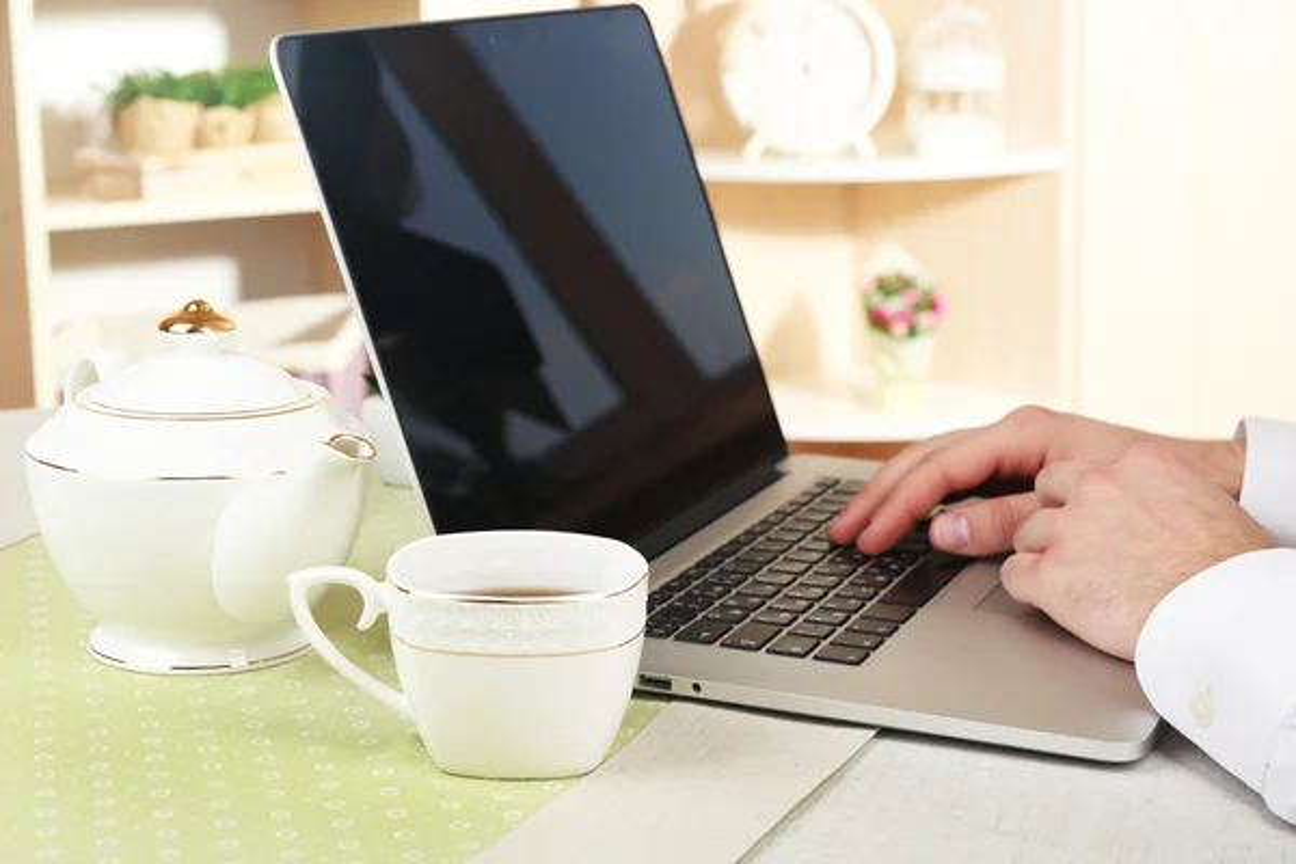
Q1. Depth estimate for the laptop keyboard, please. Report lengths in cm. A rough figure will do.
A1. 119

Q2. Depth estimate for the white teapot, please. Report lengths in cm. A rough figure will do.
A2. 106

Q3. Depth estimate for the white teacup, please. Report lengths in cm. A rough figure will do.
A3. 98

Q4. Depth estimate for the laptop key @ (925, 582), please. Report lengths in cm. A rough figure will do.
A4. 120

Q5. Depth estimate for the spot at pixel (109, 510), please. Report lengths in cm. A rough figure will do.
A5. 106

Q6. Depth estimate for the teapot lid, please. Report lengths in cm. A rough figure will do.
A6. 109

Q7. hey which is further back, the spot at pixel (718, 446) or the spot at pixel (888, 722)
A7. spot at pixel (718, 446)

